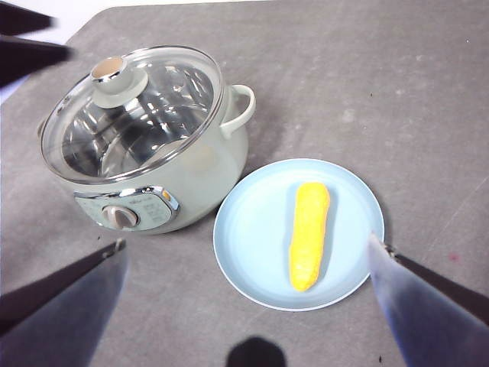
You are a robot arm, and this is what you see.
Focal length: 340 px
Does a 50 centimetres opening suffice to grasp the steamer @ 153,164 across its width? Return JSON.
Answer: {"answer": true}
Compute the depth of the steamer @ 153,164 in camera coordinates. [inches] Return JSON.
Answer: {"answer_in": 14.2}
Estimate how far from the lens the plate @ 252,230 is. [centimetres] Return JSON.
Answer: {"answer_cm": 43.8}
